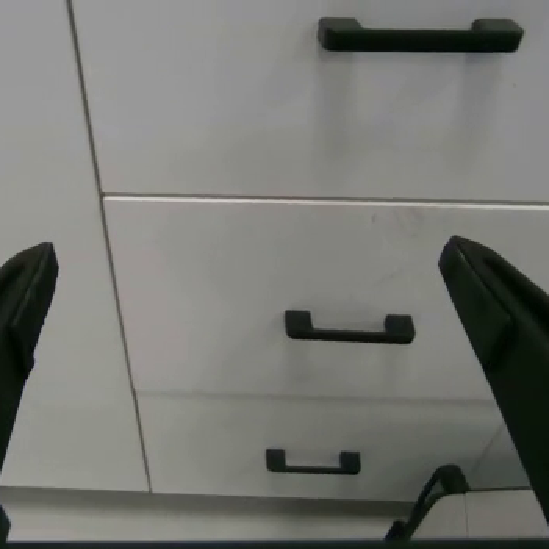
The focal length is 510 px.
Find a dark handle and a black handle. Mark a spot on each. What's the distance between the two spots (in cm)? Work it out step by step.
Dark handle: pixel (277, 466), depth: about 52.2 cm
Black handle: pixel (493, 36), depth: about 25.2 cm
Gap across the image: about 31.8 cm
Depth gap = 52.2 - 25.2 = 27.0 cm
Straight-line distance = sqrt(gap across the image^2 + depth gap^2) = sqrt(31.8^2 + 27.0^2) = 41.7 cm
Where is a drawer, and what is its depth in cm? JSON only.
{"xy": [222, 263], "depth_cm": 36.8}
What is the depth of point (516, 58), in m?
0.275
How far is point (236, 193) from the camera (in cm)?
33.2
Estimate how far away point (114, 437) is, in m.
0.509
